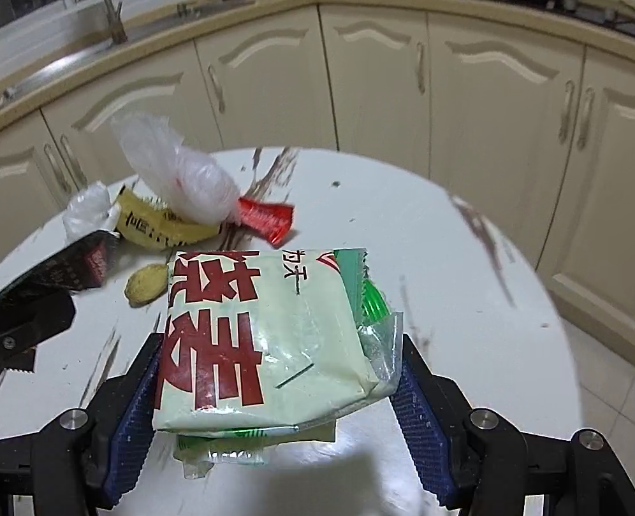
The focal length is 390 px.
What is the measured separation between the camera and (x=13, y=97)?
0.741 m

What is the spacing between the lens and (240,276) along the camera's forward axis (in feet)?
0.385

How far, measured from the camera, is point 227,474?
0.192 metres

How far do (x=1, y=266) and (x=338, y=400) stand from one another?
46.3cm

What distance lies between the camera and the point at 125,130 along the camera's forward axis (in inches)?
10.96

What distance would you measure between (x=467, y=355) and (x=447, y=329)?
23 millimetres

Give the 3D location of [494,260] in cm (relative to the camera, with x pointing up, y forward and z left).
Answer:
(-0.3, 28.2, -13.6)

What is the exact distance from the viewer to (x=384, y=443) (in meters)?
0.198

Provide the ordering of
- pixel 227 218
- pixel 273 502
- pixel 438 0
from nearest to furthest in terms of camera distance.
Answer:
pixel 273 502 → pixel 227 218 → pixel 438 0

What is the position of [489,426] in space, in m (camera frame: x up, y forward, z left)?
(-0.038, 0.077, -0.039)

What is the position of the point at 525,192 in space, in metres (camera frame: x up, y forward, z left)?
(0.162, 0.907, -0.538)

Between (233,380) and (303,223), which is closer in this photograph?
(233,380)

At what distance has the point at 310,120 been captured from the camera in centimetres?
125.0

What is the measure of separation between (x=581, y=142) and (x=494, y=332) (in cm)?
73.1

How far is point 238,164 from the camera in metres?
0.436

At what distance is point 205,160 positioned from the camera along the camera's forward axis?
11.57 inches

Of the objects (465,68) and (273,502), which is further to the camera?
(465,68)

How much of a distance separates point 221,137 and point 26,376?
0.950 m

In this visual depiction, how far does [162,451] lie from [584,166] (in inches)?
36.72

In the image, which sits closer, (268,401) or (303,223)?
(268,401)

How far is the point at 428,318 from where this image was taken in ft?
0.837

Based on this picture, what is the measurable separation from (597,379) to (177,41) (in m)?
1.443

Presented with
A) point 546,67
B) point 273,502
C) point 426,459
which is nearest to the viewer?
point 426,459
